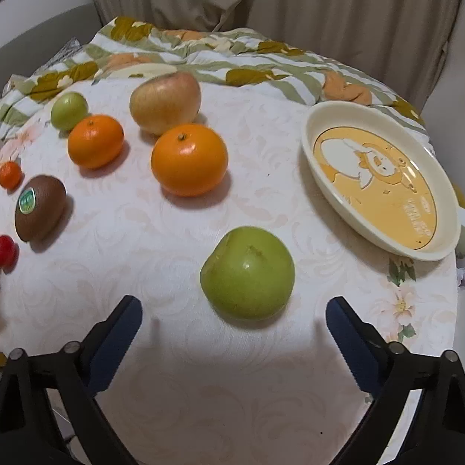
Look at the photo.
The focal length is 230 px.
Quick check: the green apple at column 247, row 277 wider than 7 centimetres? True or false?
false
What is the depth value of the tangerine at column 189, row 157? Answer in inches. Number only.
5.6
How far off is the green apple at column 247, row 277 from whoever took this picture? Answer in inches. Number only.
4.2
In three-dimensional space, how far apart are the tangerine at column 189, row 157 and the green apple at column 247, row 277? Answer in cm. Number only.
8.8
